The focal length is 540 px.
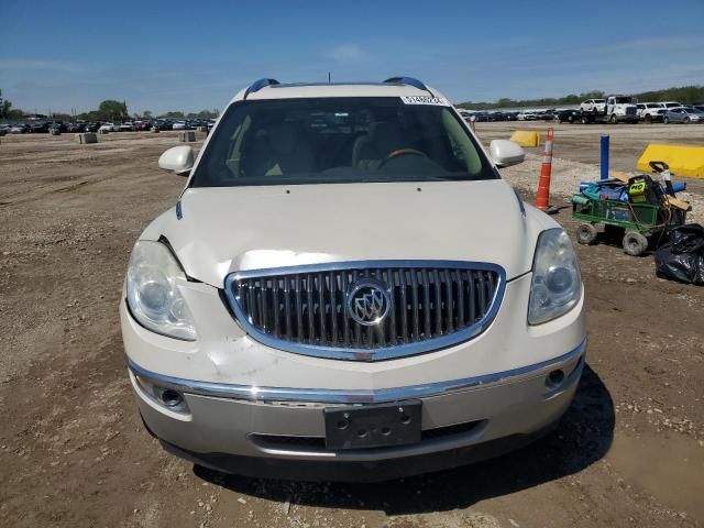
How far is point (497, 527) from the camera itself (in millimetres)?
2141

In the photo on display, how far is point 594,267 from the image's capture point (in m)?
5.65

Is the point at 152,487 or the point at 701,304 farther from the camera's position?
the point at 701,304

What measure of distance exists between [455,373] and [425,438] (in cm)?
29

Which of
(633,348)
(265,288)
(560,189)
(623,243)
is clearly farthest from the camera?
(560,189)

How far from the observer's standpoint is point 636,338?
3895 mm

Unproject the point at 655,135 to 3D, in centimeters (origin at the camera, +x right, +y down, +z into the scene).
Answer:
(1519, -642, 2688)

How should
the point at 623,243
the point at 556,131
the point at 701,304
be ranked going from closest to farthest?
the point at 701,304 < the point at 623,243 < the point at 556,131

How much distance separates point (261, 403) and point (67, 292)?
4.05 meters

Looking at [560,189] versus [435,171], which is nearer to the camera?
[435,171]

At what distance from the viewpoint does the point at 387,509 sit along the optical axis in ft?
7.39

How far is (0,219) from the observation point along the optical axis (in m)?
8.98

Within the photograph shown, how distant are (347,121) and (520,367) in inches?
80.5

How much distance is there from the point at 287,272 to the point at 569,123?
54.7 m

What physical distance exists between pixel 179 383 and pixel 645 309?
156 inches

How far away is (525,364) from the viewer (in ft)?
6.53

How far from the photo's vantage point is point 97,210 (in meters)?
9.59

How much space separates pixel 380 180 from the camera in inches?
115

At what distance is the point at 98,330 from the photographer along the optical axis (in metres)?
4.20

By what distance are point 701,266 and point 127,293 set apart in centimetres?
496

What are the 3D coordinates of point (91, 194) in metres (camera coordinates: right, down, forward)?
(-5.67, -1.52, 11.68)

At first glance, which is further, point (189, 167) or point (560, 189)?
point (560, 189)

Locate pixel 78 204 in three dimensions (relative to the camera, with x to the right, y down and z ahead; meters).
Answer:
(-5.31, -1.17, 10.42)
